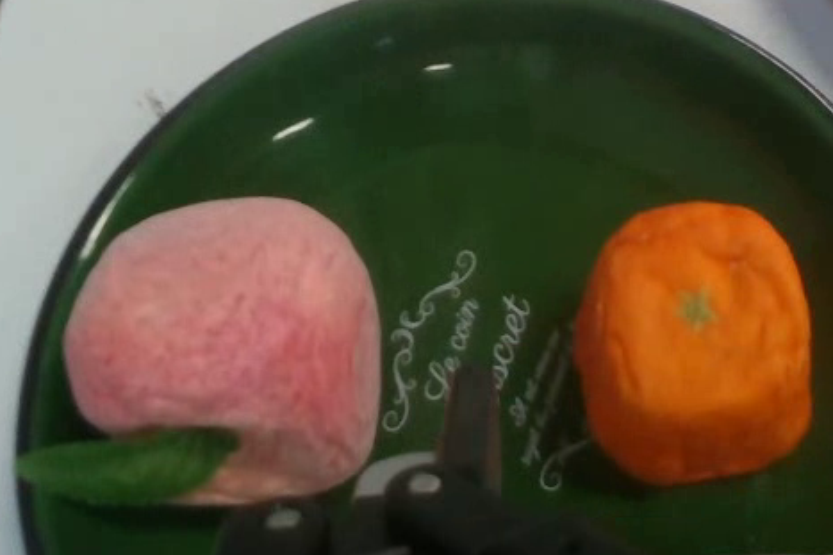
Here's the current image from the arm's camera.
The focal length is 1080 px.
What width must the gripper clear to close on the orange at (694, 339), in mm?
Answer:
57 millimeters
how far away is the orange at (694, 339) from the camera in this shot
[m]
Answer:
0.240 meters
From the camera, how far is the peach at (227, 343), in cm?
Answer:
23.2 centimeters
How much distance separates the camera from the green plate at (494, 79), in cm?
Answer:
31.3 centimeters
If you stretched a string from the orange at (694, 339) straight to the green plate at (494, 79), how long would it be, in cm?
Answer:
10.9 centimeters
